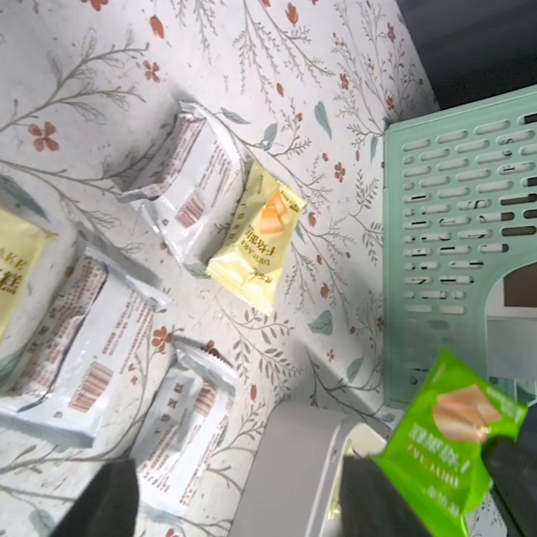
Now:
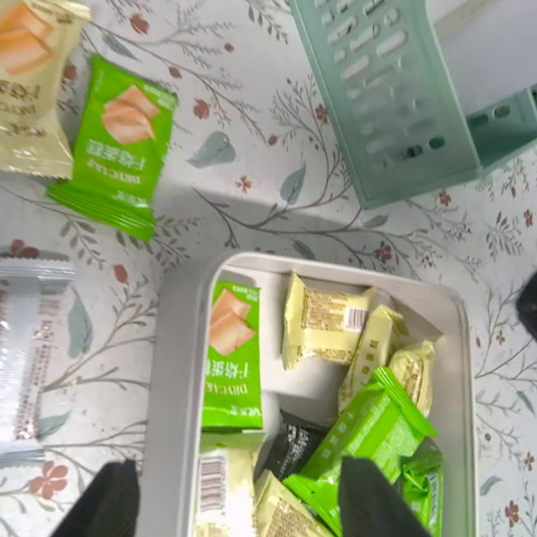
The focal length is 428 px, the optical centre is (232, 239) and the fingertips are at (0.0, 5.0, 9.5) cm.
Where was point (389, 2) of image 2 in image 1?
[459, 285]
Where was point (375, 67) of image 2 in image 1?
[434, 316]
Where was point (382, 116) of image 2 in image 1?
[426, 349]
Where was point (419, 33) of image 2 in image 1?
[474, 315]
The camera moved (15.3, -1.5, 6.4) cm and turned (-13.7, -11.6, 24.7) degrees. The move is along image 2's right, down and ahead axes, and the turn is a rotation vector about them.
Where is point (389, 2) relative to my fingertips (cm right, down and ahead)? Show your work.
Same point in image 1: (459, 285)
Lens distortion: small
With the camera's turn undone = (459, 285) rotated by (13.7, 11.6, -24.7) degrees = (568, 45)
Disparity in x = 568 − 389 = 179 px
Pixels from centre = 568 − 232 = 336 px
Depth = (focal length × move right − pixels from centre × move ahead) / disparity = (428 × 15.3 − 336 × 6.4) / 179 = (6548.4 − 2150.4) / 179 = 4398 / 179 = 24.6 cm
Right of the camera ≈ 9.0 cm
Down from the camera ≈ -12.8 cm
Offset = (right, down, depth) − fingertips = (9.0, -12.8, 24.6) − (0.0, 5.0, 9.5) = (9.0, -17.8, 15.1) cm
Is that point where the fingertips would close? no
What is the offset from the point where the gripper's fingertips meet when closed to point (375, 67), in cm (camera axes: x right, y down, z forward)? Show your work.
Same point in image 1: (434, 316)
Lens distortion: small
With the camera's turn undone = (434, 316) rotated by (13.7, 11.6, -24.7) degrees = (547, 94)
Disparity in x = 547 − 375 = 172 px
Pixels from centre = 547 − 232 = 315 px
Depth = (focal length × move right − pixels from centre × move ahead) / disparity = (428 × 15.3 − 315 × 6.4) / 172 = (6548.4 − 2016) / 172 = 4532.4 / 172 = 26.4 cm
Right of the camera ≈ 8.8 cm
Down from the camera ≈ -9.9 cm
Offset = (right, down, depth) − fingertips = (8.8, -9.9, 26.4) − (0.0, 5.0, 9.5) = (8.8, -14.9, 16.9) cm
Is that point where the fingertips would close? no
